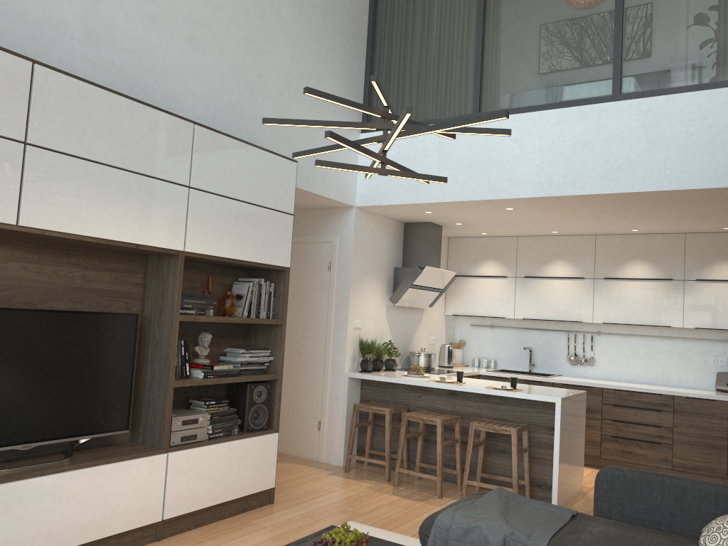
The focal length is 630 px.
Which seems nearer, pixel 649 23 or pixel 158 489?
pixel 158 489

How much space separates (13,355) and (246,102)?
2.45 metres

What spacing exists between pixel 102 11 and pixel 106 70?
0.34m

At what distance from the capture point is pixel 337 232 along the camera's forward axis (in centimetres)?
602

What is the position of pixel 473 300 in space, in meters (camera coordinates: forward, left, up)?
(7.44, -1.30, -0.32)

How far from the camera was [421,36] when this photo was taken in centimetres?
577

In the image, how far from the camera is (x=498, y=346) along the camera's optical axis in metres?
7.55

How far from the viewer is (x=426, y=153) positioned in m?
5.58

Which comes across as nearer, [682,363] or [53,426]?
[53,426]

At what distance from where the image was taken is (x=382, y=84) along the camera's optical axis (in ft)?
19.5

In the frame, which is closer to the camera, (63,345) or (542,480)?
(63,345)

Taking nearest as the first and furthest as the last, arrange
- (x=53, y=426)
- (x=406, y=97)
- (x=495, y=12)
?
(x=53, y=426), (x=495, y=12), (x=406, y=97)

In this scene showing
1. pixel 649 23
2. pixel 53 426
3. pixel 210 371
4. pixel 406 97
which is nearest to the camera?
pixel 53 426

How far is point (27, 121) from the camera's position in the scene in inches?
117

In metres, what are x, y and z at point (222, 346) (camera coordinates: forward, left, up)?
(4.50, 1.01, -0.53)

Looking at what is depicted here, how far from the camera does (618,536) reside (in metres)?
2.97

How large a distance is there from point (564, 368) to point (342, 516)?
3744 mm

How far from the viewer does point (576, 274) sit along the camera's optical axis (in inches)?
269

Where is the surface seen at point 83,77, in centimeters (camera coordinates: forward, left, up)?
(357, 159, 111)

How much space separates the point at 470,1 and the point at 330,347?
335cm

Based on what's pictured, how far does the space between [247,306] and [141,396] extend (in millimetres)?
933

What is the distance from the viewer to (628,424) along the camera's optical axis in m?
6.17

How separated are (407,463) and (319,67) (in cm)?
354
